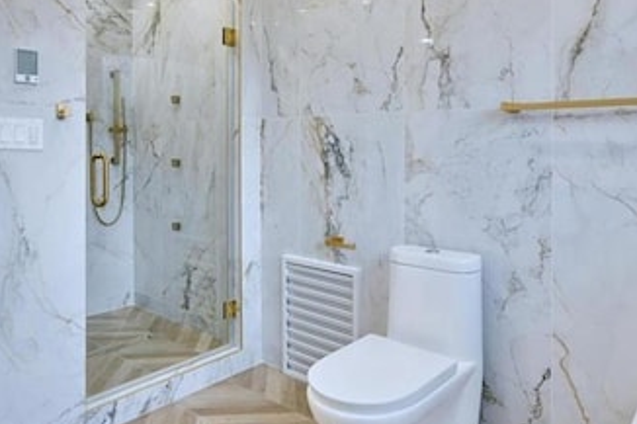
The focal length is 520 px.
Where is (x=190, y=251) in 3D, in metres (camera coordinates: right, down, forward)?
(-0.80, 0.22, 3.30)

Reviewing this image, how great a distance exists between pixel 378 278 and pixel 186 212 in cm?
145

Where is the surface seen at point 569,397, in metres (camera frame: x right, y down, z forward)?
(0.88, 0.63, 1.89)

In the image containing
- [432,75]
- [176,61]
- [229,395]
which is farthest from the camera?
[176,61]

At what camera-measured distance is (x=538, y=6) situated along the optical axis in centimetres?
179

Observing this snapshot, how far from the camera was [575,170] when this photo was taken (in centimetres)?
178

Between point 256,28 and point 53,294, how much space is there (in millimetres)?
1629

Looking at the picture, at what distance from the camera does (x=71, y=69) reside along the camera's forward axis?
204cm

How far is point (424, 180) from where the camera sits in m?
2.19

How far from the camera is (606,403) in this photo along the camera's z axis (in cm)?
181

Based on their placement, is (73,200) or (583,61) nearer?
(583,61)

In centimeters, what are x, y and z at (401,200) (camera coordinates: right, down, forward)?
(37, -6, 228)

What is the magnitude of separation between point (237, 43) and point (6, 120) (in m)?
1.27

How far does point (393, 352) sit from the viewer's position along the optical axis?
196cm

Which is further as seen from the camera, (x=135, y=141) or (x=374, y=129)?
(x=135, y=141)

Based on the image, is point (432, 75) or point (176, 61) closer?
point (432, 75)

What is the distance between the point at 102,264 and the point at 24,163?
1565 mm

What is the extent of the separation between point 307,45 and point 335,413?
1.71 m

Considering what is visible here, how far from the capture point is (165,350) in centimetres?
297

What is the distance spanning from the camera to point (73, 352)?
7.16 ft

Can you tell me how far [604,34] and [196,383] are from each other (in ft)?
7.72

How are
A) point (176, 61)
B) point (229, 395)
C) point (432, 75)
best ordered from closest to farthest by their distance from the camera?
point (432, 75) < point (229, 395) < point (176, 61)

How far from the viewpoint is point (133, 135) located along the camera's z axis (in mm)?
3459
